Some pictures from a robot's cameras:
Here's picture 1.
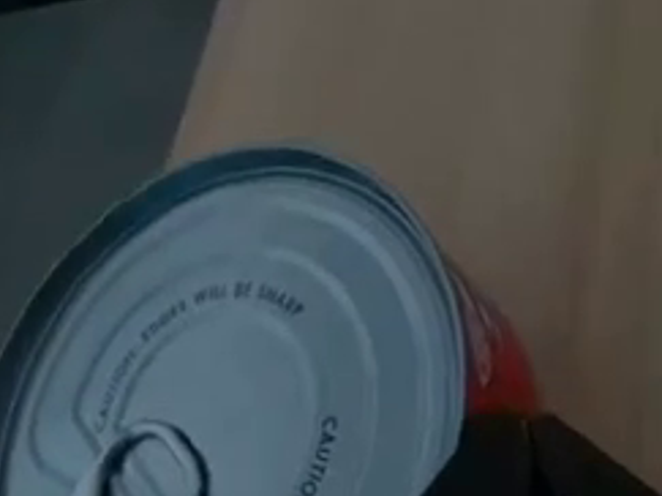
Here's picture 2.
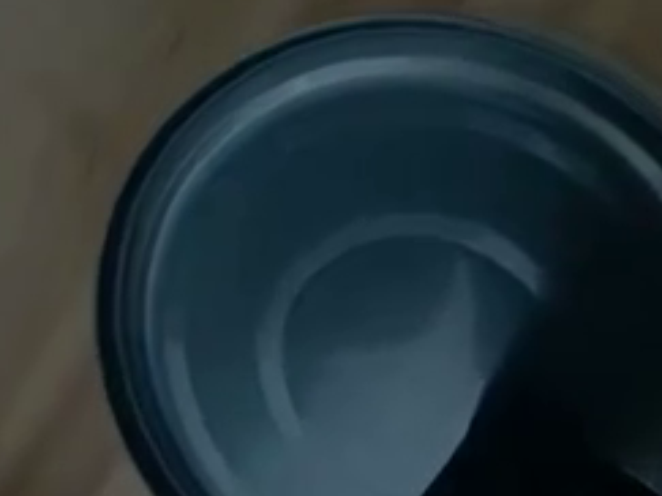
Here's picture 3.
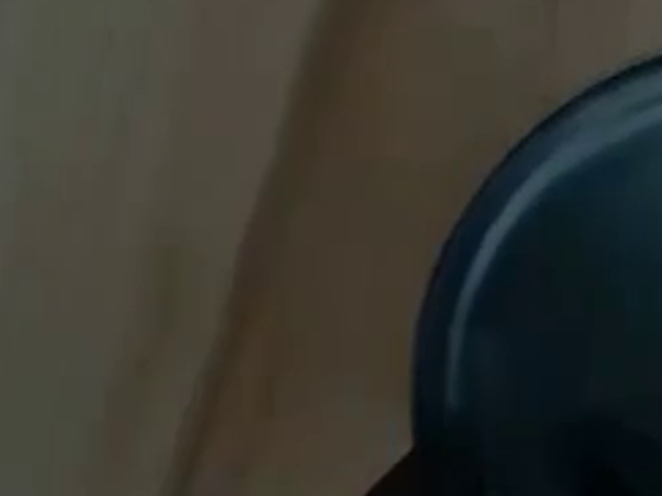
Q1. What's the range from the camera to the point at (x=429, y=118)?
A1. The point at (x=429, y=118) sits about 13.3 cm away.

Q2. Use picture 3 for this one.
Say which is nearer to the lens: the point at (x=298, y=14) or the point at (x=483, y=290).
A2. The point at (x=483, y=290).

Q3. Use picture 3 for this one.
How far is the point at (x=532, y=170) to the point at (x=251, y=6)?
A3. Close to 5.6 cm.

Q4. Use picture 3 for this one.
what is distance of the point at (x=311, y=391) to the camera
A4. Somewhere near 13.8 cm.

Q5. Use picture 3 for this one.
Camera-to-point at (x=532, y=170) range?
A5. The depth is 10.2 cm.

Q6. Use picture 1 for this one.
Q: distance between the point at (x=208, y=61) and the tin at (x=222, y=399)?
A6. roughly 11.8 cm

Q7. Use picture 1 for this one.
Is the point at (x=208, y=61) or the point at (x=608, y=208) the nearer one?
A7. I'd say the point at (x=608, y=208).

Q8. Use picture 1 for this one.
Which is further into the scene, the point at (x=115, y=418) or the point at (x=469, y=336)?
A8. Probably the point at (x=115, y=418).

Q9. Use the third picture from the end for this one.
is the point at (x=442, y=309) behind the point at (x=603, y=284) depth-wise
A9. No.

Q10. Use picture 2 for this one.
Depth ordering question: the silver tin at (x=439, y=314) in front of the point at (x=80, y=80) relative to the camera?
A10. Yes.

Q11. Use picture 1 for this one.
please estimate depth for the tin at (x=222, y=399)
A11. Roughly 12.4 cm.

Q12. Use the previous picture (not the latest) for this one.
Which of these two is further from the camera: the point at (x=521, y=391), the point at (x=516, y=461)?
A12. Farther: the point at (x=521, y=391)

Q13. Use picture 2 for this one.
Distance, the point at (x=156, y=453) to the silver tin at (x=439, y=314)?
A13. Around 4.8 cm.

